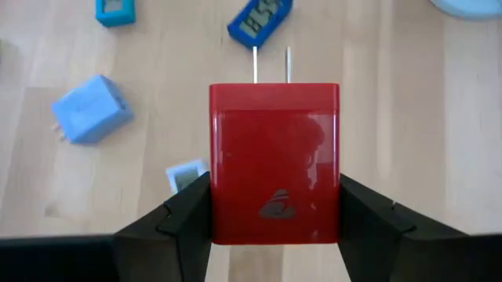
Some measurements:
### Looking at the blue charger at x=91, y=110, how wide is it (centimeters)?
Roughly 6.1 centimeters.

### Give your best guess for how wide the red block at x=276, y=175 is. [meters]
About 0.043 meters, judging by the image.

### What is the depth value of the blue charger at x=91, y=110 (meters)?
0.232 meters or so.

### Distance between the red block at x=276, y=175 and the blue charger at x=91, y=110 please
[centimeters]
That's roughly 21.7 centimeters.

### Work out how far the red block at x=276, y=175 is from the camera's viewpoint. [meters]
I'd say 0.084 meters.

